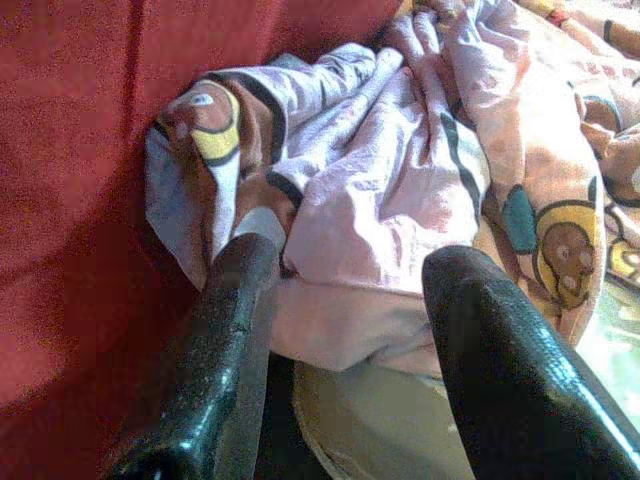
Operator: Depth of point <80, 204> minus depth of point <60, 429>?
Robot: Around -6.3 centimeters
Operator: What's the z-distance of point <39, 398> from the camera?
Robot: Around 20.5 centimeters
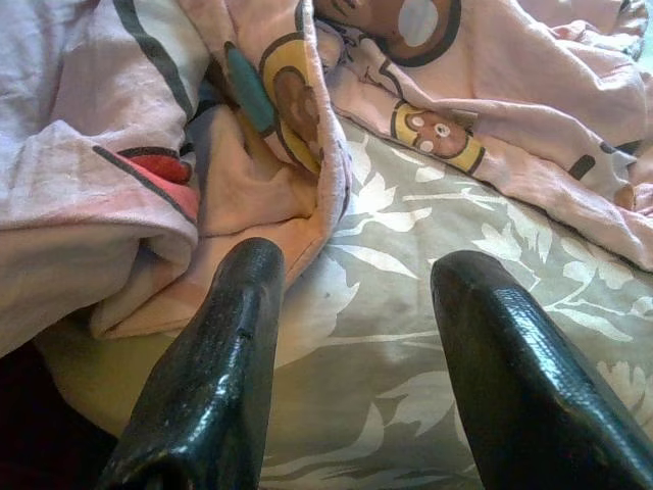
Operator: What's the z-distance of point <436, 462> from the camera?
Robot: Around 24.2 centimeters
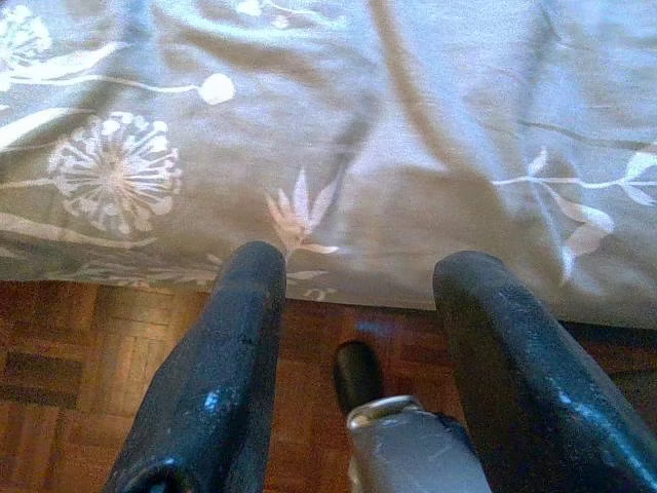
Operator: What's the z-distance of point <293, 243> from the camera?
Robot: Around 26.2 centimeters
